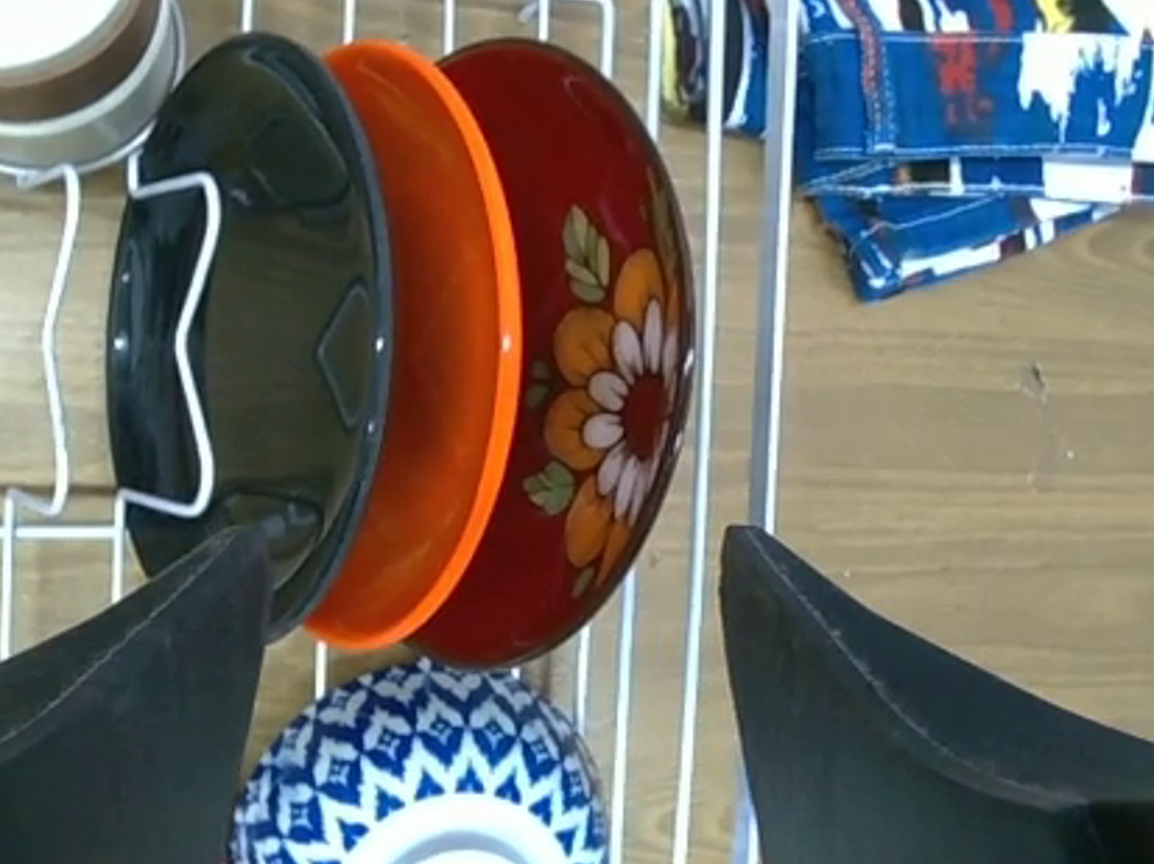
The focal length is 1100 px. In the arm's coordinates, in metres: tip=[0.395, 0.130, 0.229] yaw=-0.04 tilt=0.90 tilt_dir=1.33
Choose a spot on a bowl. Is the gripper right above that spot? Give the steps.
Bowl: pixel (420, 829)
Where the gripper would land: (403, 501)
Gap right in the picture ≈ 0.009 m
Gap up in the picture ≈ -0.089 m
Picture right, in the arm's axes = (cos(yaw), sin(yaw)) = (cos(-0.04), sin(-0.04)) = (0.999, -0.040)
Picture up, in the arm's axes = (-sin(yaw), cos(yaw)) = (0.040, 0.999)
Move = gap right * picture right + gap up * picture up = 0.009 * (0.999, -0.040) + (-0.089) * (0.040, 0.999) = (0.005, -0.089) m
New position = tip + move = (0.395, 0.130) + (0.005, -0.089) = (0.400, 0.041) m
Length of the move = sqrt(0.005^2 + (-0.089)^2) = 0.089 m
Lined up (within 0.02 m)? 0.089 >= 0.02, so no
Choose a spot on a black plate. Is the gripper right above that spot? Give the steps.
Black plate: pixel (289, 339)
Where the gripper would land: (403, 501)
Gap right in the picture ≈ -0.024 m
Gap up in the picture ≈ 0.036 m
Picture right, in the arm's axes = (cos(yaw), sin(yaw)) = (cos(-0.04), sin(-0.04)) = (0.999, -0.040)
Picture up, in the arm's axes = (-sin(yaw), cos(yaw)) = (0.040, 0.999)
Move = gap right * picture right + gap up * picture up = -0.024 * (0.999, -0.040) + 0.036 * (0.040, 0.999) = (-0.023, 0.037) m
New position = tip + move = (0.395, 0.130) + (-0.023, 0.037) = (0.372, 0.167) m
Length of the move = sqrt((-0.023)^2 + 0.037^2) = 0.044 m
Lined up (within 0.02 m)? 0.044 >= 0.02, so no
